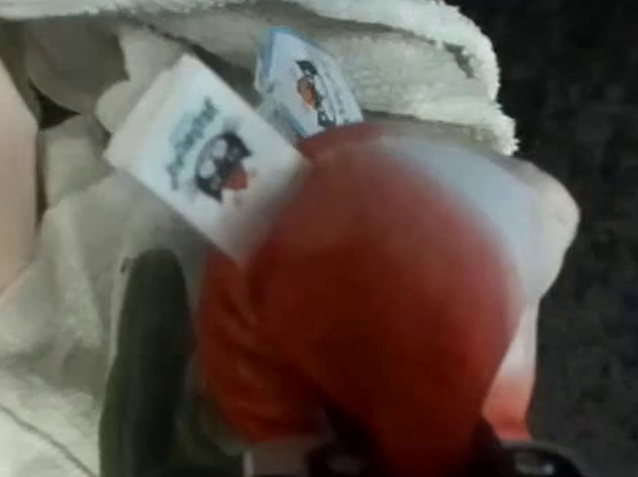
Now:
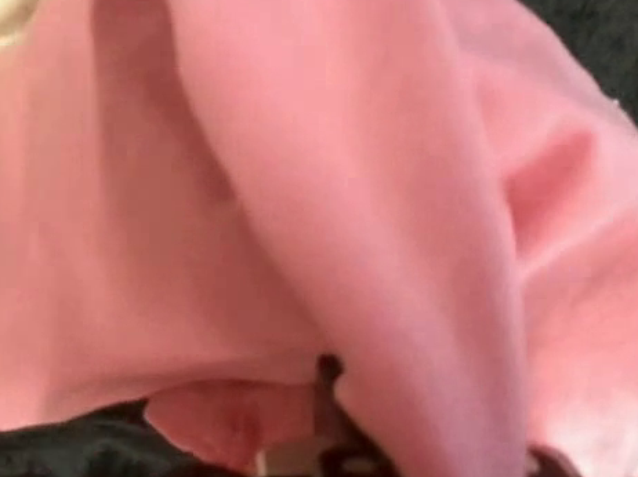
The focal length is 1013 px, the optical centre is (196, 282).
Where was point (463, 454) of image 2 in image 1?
moved
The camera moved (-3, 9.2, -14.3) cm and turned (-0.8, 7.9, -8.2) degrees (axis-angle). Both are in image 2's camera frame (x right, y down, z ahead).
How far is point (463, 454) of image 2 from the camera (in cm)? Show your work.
Same point in image 1: it moved, so can't triangulate
Estimated depth ≈ 12.3 cm
